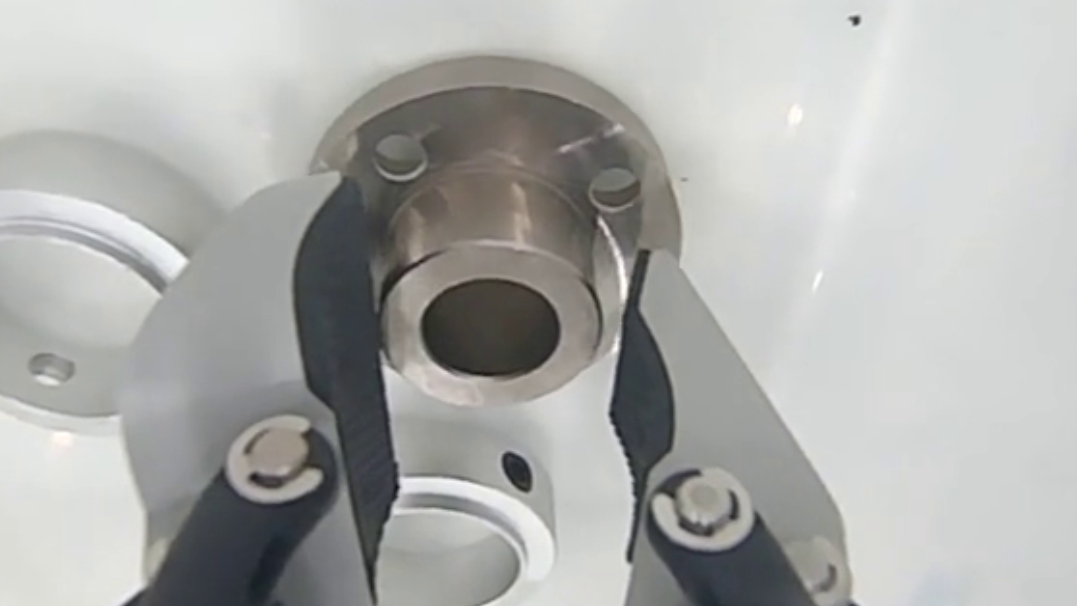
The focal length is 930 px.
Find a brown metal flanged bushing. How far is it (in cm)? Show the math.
Location: (512, 186)
Opposite edges: (450, 59), (570, 379)
Size in pixels = sqrt((570 - 450)^2 + (379 - 59)^2) = 342 px
Actual size ≈ 4.8 cm
Distance from the camera = focal length * actual size / size in pixels = 930 * 4.8 / 342 = 13.1 cm
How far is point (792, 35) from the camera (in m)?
0.12
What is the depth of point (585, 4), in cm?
12.0
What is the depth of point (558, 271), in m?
0.12
